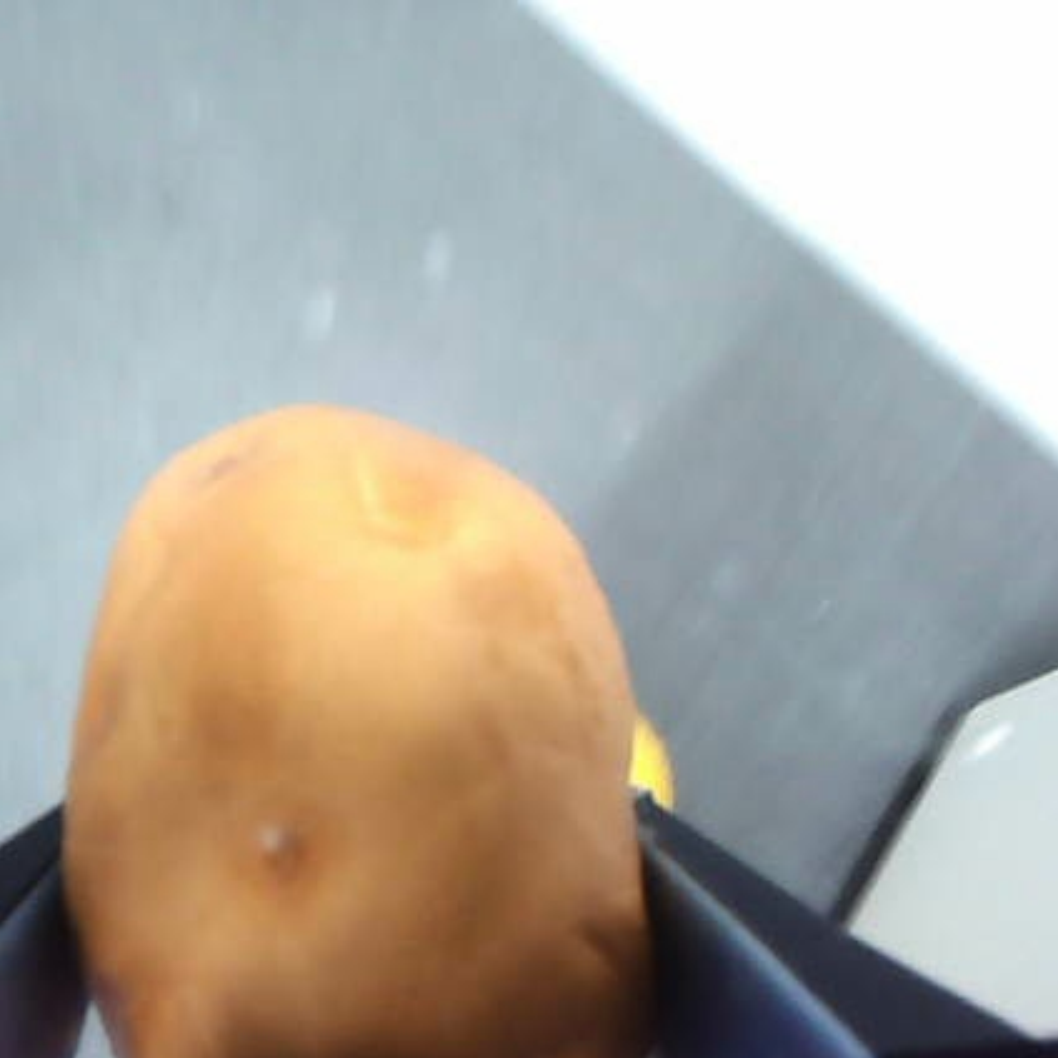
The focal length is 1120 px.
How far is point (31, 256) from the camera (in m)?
0.44
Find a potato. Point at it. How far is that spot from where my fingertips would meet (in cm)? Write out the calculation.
Where the fingertips would meet: pixel (386, 867), depth ≈ 12.3 cm
Potato: pixel (358, 776), depth ≈ 8.5 cm
Ahead = object depth - fingertip depth = 8.5 - 12.3 = -3.8 cm
Right of the fingertips ≈ -0.2 cm
Down from the fingertips ≈ -1.6 cm
Distance = sqrt(ahead^2 + right^2 + down^2) = sqrt((-3.8)^2 + (-0.2)^2 + (-1.6)^2) = 4.1 cm
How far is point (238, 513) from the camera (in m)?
0.10
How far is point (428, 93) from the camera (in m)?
0.55
